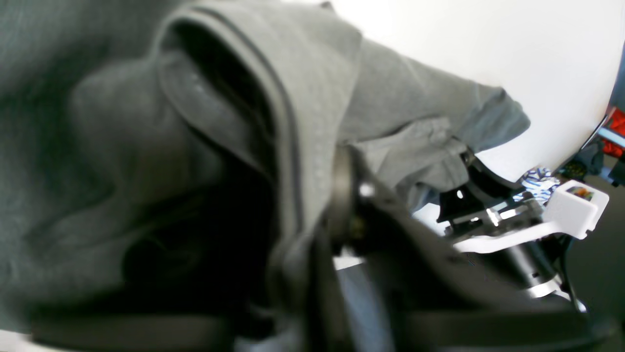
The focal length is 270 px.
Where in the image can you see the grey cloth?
(146, 146)

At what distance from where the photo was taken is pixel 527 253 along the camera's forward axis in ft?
0.711
